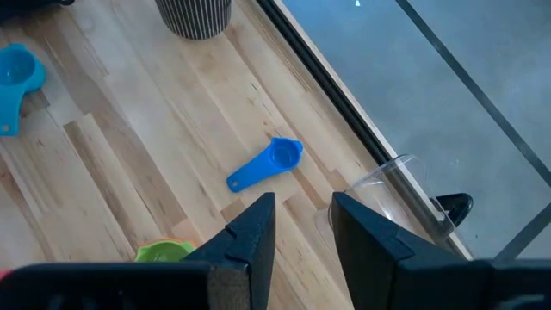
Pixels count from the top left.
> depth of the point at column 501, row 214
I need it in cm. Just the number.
146.8
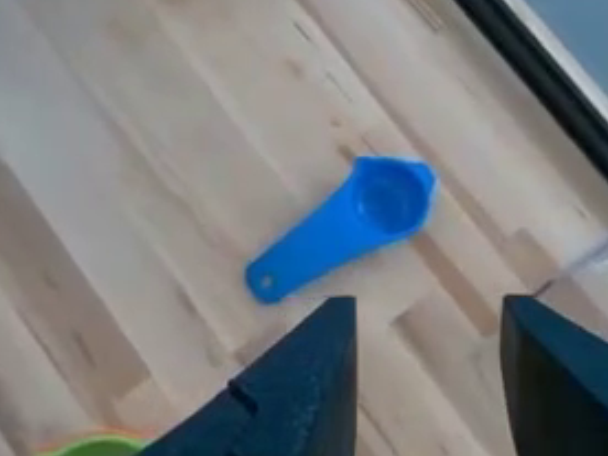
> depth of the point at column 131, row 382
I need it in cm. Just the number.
44.7
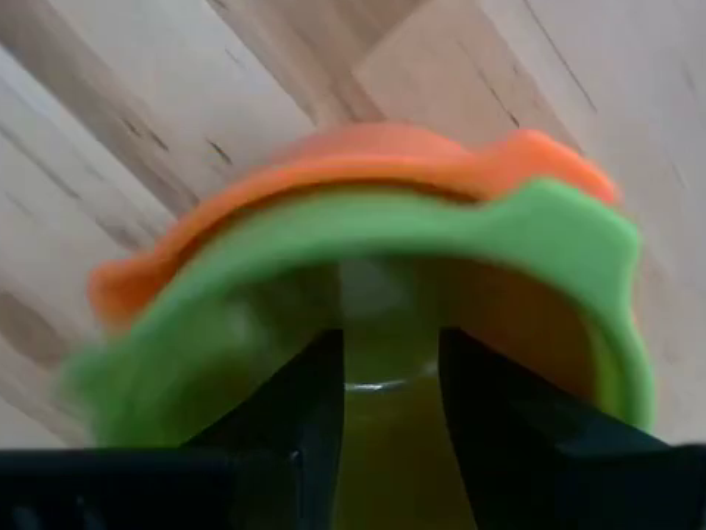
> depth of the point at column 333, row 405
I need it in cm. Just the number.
8.3
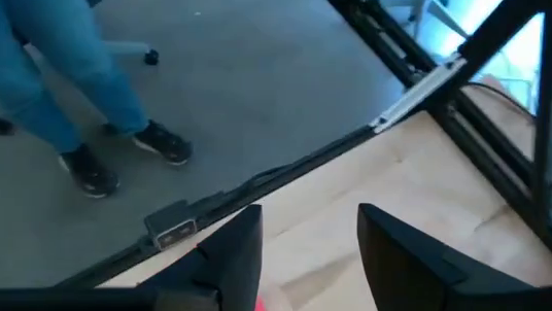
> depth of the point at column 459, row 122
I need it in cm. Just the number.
53.3
